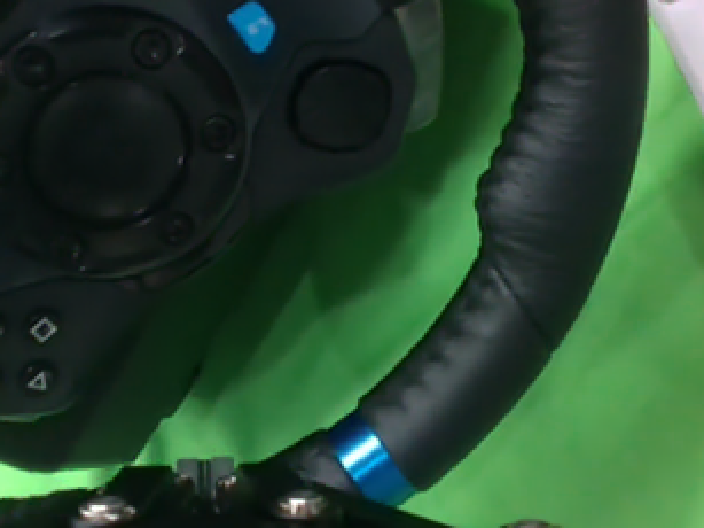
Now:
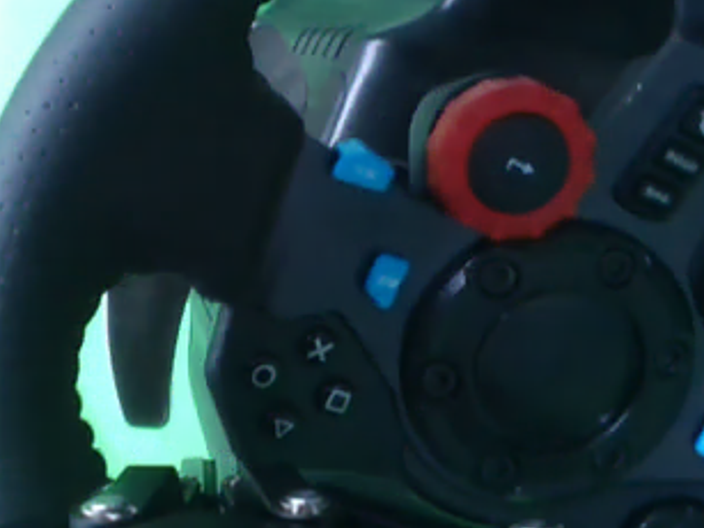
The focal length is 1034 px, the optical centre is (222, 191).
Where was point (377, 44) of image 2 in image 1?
out of view
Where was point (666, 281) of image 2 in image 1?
[223, 86]
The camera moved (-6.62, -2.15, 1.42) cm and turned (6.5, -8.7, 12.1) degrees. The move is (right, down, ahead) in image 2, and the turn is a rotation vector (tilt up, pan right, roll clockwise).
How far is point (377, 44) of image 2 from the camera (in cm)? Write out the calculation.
Match in image 1: out of view, so can't triangulate
Depth by eye ~ 29.0 cm
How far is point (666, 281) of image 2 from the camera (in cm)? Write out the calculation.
Match in image 1: (223, 86)
Lens distortion: small
Without the rotation = (223, 86) rotated by (-6.5, 8.7, -12.1) degrees = (370, 188)
Parallax in x = 370 - 666 = -296 px
Pixels from centre = 370 - 222 = 148 px
Depth = (focal length * move right - pixels from centre * move ahead) / parallax = (1034 * (-6.62) - 148 * 1.42) / (-296) = (-6845.08 - 210.16) / (-296) = -7055.24 / (-296) = 23.8 cm
